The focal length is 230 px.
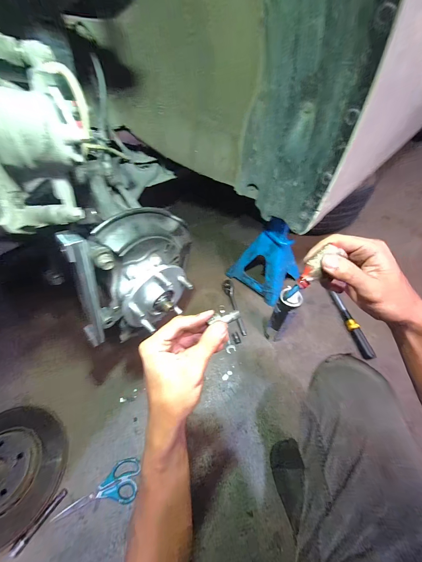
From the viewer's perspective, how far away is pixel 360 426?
0.31 metres

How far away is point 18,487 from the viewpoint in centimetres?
53.4

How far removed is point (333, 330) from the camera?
876 millimetres

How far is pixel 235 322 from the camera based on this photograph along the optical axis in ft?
2.80

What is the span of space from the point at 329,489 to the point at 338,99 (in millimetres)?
623

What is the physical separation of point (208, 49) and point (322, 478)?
789mm

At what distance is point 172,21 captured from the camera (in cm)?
44.9

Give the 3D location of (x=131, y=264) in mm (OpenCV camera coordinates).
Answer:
(-133, -28, 392)

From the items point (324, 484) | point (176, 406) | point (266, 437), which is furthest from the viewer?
point (266, 437)

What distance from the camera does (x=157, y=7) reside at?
43.2 centimetres

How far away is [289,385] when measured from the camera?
737 millimetres

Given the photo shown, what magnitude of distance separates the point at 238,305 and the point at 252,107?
61.6 centimetres

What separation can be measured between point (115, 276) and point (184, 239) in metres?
0.16

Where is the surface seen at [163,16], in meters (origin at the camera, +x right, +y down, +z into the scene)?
(-0.090, -0.503, 0.443)

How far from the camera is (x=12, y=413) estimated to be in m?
0.64

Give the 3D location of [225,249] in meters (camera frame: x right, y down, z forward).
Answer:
(0.070, -0.146, 1.095)

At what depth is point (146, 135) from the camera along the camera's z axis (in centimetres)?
64.3

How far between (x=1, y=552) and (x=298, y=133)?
1.09 m

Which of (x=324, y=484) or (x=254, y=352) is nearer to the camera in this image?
(x=324, y=484)

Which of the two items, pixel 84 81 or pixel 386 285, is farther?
pixel 84 81

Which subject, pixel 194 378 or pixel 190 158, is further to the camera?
pixel 190 158

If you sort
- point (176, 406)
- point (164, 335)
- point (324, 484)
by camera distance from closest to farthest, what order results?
1. point (176, 406)
2. point (164, 335)
3. point (324, 484)

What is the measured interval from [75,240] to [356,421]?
1.486 feet
